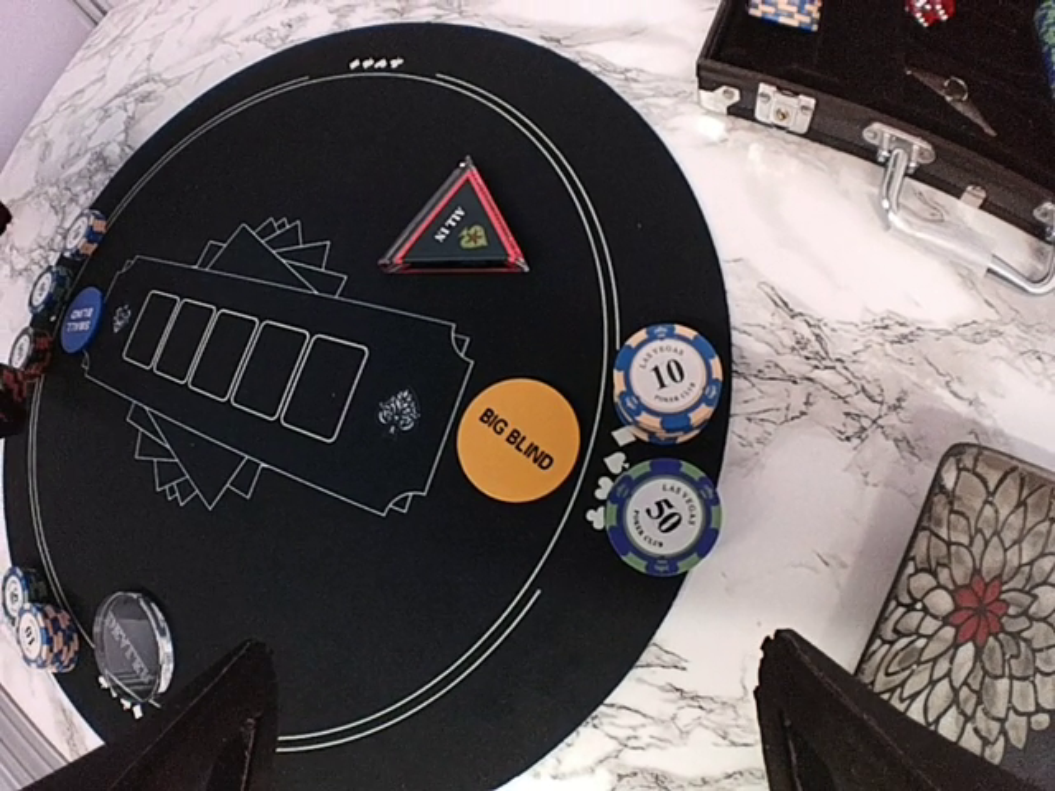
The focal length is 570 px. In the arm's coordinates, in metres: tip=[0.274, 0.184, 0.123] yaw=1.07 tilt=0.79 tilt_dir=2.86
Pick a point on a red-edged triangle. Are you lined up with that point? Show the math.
Red-edged triangle: at (459, 234)
Going straight down, the gripper lands at: (581, 621)
Error right in the image ≈ -0.047 m
Error up in the image ≈ 0.166 m
Image right, in the arm's axes = (cos(yaw), sin(yaw)) = (cos(1.07), sin(1.07)) = (0.480, 0.877)
Image up, in the arm's axes = (-sin(yaw), cos(yaw)) = (-0.877, 0.480)
Move = error right × image right + error up × image up = -0.047 × (0.480, 0.877) + 0.166 × (-0.877, 0.480) = (-0.168, 0.038) m
Target = tip + move = (0.274, 0.184) + (-0.168, 0.038) = (0.106, 0.222) m
Distance to move = √((-0.168)² + 0.038²) = 0.172 m
Lined up (within 0.02 m)? 0.172 ≥ 0.02, so no
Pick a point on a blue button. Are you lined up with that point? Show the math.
Blue button: at (83, 320)
Going straight down, the gripper lands at: (581, 621)
Error right in the image ≈ -0.324 m
Error up in the image ≈ 0.165 m
Image right, in the arm's axes = (cos(yaw), sin(yaw)) = (cos(1.07), sin(1.07)) = (0.480, 0.877)
Image up, in the arm's axes = (-sin(yaw), cos(yaw)) = (-0.877, 0.480)
Move = error right × image right + error up × image up = -0.324 × (0.480, 0.877) + 0.165 × (-0.877, 0.480) = (-0.300, -0.205) m
Target = tip + move = (0.274, 0.184) + (-0.300, -0.205) = (-0.026, -0.021) m
Distance to move = √((-0.300)² + (-0.205)²) = 0.363 m
Lined up (within 0.02 m)? 0.363 ≥ 0.02, so no
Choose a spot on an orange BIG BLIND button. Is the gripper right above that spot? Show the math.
Orange BIG BLIND button: at (518, 432)
Going straight down, the gripper lands at: (581, 621)
Error right in the image ≈ -0.022 m
Error up in the image ≈ 0.073 m
Image right, in the arm's axes = (cos(yaw), sin(yaw)) = (cos(1.07), sin(1.07)) = (0.480, 0.877)
Image up, in the arm's axes = (-sin(yaw), cos(yaw)) = (-0.877, 0.480)
Move = error right × image right + error up × image up = -0.022 × (0.480, 0.877) + 0.073 × (-0.877, 0.480) = (-0.075, 0.016) m
Target = tip + move = (0.274, 0.184) + (-0.075, 0.016) = (0.199, 0.200) m
Distance to move = √((-0.075)² + 0.016²) = 0.077 m
Lined up (within 0.02 m)? 0.077 ≥ 0.02, so no
